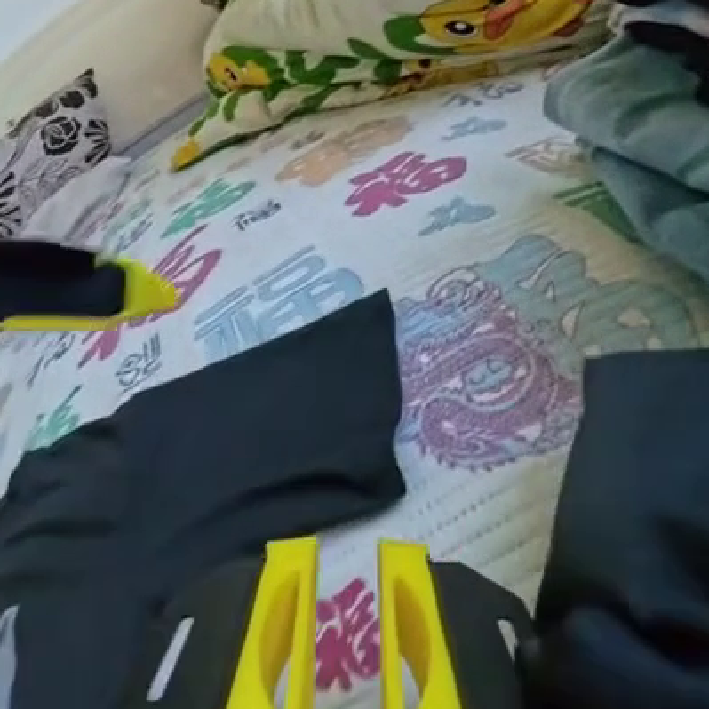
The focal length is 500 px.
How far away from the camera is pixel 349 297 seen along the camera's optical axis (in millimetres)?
463

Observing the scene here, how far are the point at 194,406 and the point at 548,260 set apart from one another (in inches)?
12.54

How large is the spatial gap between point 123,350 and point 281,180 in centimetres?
37.9

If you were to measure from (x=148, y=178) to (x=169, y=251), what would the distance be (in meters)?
0.788

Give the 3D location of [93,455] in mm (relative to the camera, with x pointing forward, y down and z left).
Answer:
(453, 83, 258)

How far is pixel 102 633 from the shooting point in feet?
0.964

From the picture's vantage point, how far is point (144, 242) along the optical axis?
0.927 metres

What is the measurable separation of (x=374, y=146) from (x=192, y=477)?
586 millimetres

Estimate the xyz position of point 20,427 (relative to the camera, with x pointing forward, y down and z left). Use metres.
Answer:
(0.639, 0.068, 0.482)

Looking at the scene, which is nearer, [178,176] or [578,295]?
[578,295]

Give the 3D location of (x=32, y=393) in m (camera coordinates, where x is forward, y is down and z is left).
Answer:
(0.701, 0.024, 0.495)

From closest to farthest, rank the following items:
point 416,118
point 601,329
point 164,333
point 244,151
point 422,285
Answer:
point 601,329 → point 422,285 → point 164,333 → point 416,118 → point 244,151

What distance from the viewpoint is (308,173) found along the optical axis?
78.6cm

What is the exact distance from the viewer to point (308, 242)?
588 mm

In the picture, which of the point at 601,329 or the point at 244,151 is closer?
the point at 601,329

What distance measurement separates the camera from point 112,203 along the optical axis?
1.450m

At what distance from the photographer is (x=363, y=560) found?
262 millimetres

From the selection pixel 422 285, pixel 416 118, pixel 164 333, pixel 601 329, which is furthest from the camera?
pixel 416 118

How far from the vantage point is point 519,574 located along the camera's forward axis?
220 mm

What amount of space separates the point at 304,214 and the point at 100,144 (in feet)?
5.056

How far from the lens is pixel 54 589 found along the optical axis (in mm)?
351

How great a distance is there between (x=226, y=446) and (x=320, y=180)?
0.486 meters

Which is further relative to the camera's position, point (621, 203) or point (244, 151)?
point (244, 151)
